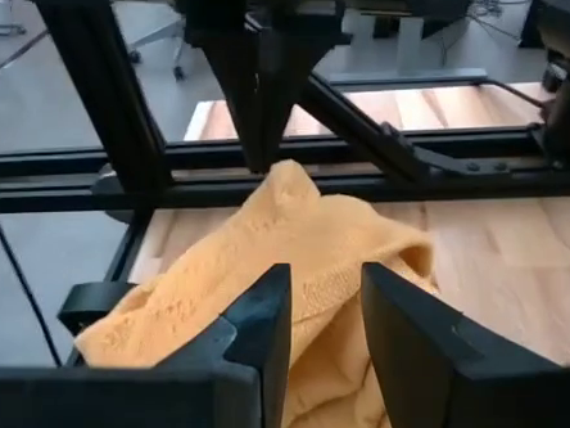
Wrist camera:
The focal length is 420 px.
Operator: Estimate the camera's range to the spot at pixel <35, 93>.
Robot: 223.2 centimeters
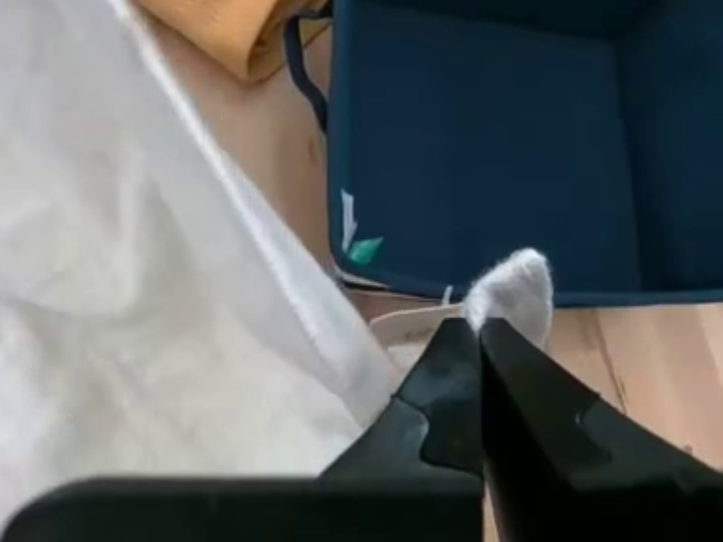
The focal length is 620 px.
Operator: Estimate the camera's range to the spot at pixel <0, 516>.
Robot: 36.0 centimeters
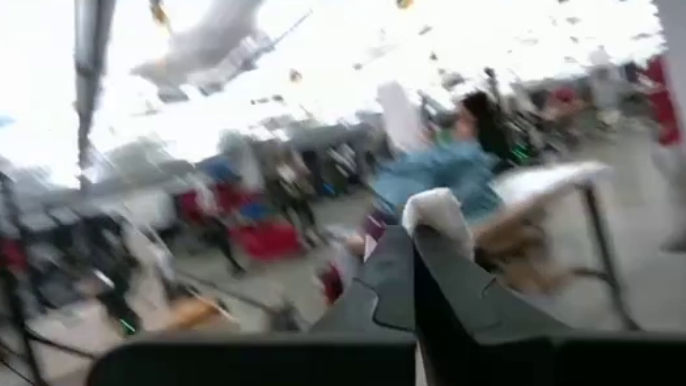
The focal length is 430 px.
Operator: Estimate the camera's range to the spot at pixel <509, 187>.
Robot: 205.1 centimeters
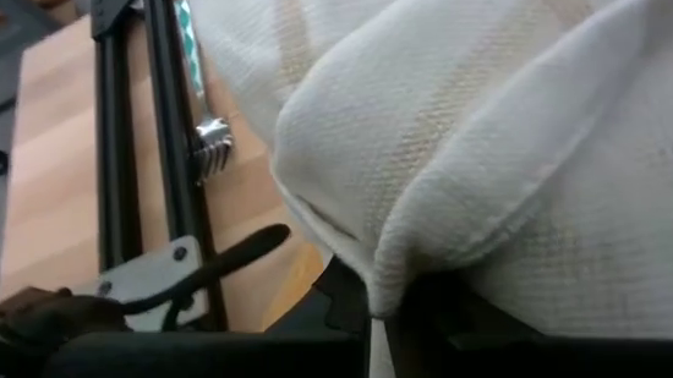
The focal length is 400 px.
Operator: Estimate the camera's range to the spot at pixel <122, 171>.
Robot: 29.2 centimeters
